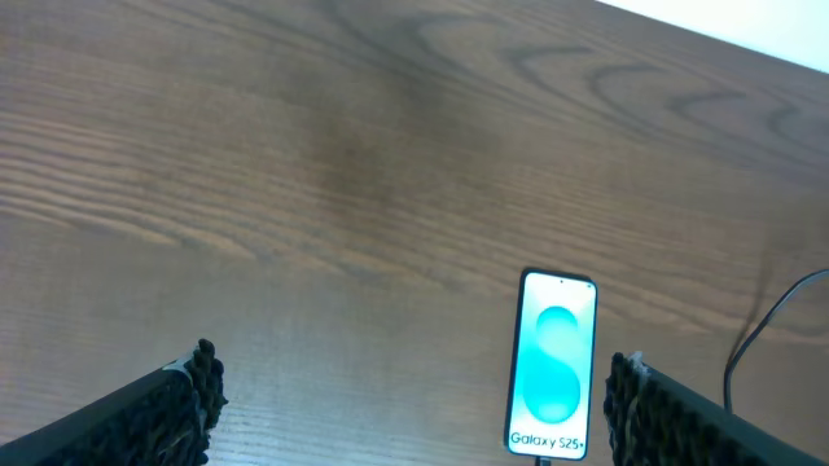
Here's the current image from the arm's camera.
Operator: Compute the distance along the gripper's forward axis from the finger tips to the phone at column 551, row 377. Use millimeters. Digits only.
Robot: 210
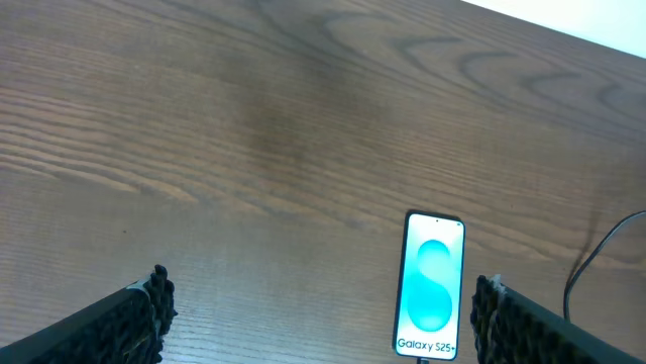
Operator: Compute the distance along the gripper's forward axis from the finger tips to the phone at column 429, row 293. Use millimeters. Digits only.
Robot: 211
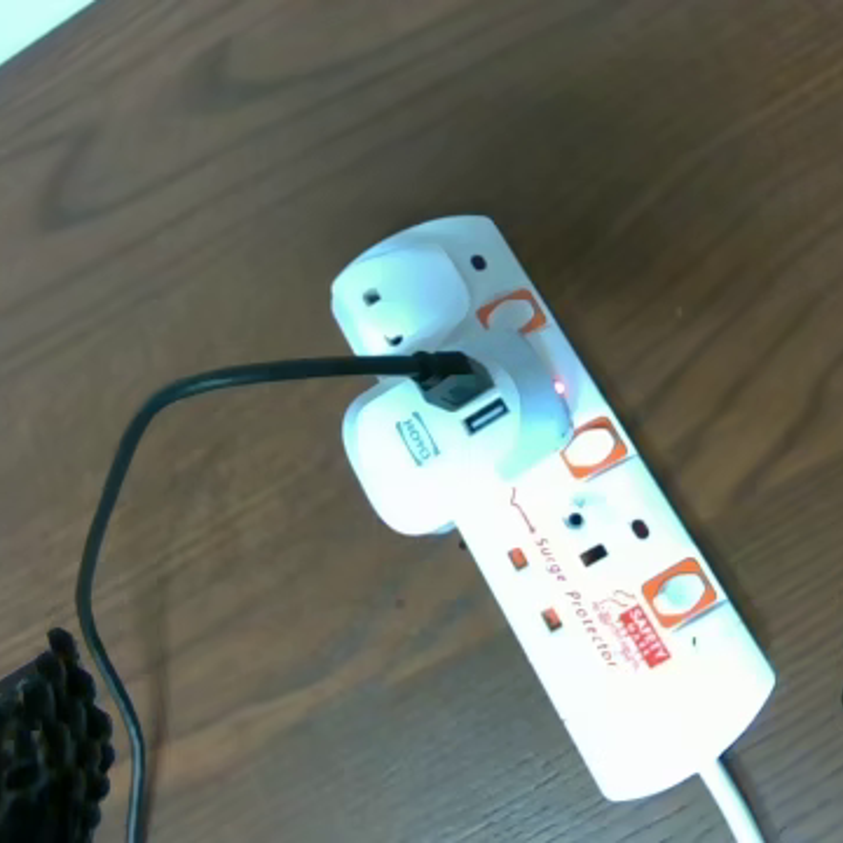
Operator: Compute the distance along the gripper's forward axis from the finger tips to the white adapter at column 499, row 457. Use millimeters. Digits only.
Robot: 128
